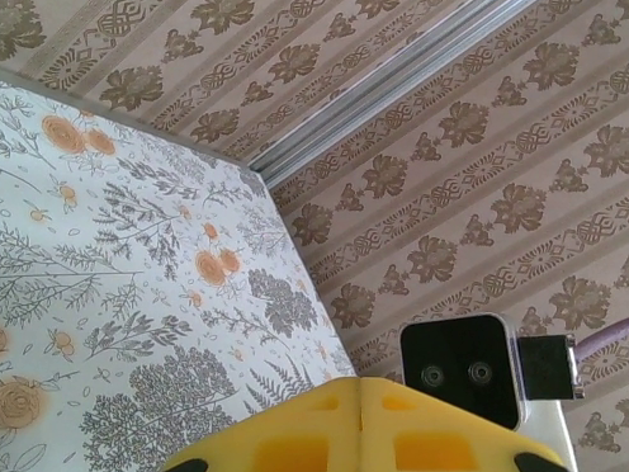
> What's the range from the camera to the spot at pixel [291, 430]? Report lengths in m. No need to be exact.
About 0.07 m.
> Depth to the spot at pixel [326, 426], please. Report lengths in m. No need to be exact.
About 0.07 m.
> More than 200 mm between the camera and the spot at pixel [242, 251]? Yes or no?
Yes.
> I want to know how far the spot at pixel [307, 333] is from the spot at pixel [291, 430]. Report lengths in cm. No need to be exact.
About 54 cm.
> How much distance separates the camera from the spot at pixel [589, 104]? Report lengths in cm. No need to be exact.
About 60 cm.
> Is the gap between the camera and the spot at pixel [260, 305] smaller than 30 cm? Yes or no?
No.
